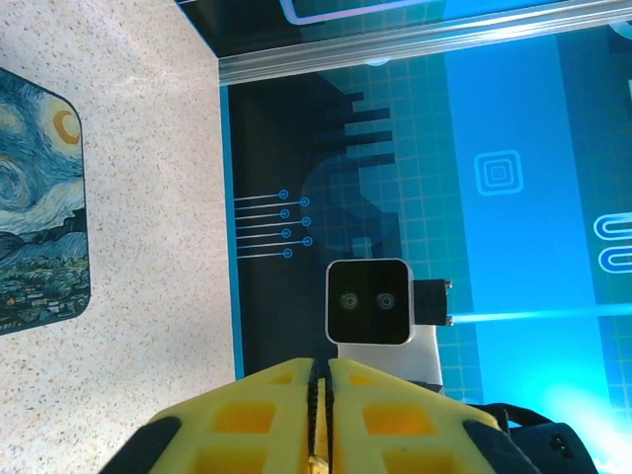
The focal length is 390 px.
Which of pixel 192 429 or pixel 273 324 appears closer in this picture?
pixel 192 429

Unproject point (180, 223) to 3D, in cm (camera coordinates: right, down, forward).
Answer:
(-17.7, -1.7, 50.2)

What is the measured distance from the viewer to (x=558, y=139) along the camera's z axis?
2.141 feet

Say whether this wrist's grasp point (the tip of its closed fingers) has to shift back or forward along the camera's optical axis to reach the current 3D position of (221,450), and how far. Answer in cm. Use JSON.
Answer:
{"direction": "back", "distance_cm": 3.5}

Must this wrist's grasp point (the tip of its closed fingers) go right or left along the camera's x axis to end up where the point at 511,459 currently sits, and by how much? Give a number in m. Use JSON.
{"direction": "right", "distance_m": 0.026}

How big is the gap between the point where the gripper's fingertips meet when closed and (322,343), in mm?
616

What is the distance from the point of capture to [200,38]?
0.629 m

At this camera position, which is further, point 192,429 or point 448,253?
point 448,253

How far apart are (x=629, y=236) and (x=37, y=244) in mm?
781

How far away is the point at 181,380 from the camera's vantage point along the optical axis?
0.466m

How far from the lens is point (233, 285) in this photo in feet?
2.271

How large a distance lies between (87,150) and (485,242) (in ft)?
1.957

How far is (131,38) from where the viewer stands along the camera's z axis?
42.9 cm

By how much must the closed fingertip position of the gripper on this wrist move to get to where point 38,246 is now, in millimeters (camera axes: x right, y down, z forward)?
(-145, -29, 104)

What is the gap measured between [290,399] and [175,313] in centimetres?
43.8

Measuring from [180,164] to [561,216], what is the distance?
61.3 cm

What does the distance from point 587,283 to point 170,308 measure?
25.30 inches

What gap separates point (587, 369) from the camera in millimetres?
617

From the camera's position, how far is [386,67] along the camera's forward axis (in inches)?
28.09

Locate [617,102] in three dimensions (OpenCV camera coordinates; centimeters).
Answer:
(50.8, -22.6, 64.0)

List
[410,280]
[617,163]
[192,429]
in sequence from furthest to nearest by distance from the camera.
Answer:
[617,163]
[410,280]
[192,429]

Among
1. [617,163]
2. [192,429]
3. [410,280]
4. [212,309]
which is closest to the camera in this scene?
[192,429]

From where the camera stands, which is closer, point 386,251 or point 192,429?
point 192,429

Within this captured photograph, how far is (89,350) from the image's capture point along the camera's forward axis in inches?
12.75

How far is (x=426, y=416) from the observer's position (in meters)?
0.066

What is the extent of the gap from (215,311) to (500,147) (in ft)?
1.815

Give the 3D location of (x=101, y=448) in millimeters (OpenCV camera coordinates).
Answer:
(-184, 182, 325)
